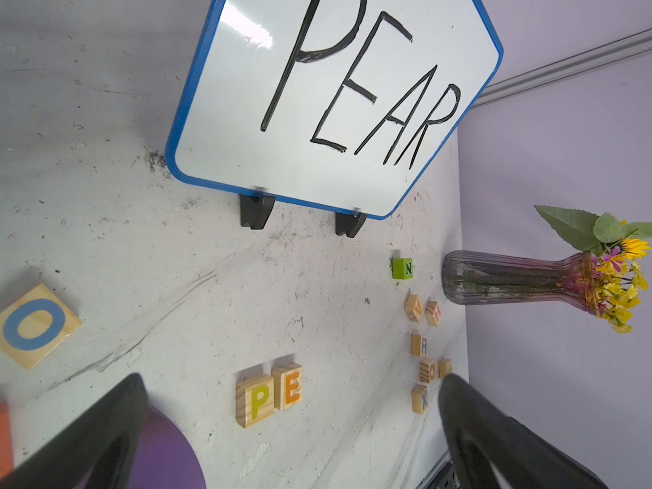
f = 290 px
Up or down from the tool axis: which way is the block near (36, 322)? down
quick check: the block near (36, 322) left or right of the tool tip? left
